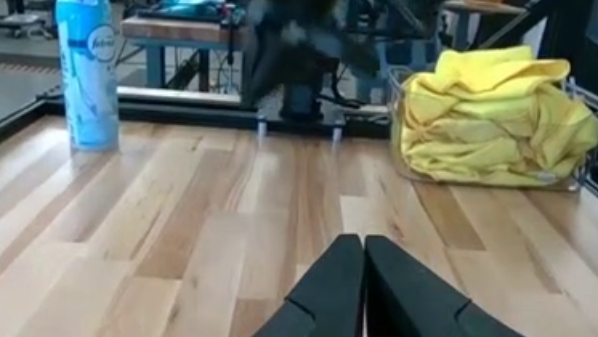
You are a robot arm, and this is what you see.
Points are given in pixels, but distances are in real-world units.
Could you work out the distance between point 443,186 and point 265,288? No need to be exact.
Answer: about 12 in
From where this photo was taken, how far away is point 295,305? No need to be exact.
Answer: about 3 in
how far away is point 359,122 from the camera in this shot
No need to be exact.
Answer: about 30 in
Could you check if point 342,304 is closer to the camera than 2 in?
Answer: nope
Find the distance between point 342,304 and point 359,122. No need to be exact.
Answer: about 27 in
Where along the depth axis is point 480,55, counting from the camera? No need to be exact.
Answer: about 24 in
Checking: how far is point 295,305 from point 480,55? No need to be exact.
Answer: about 24 in
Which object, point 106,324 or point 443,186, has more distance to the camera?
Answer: point 443,186
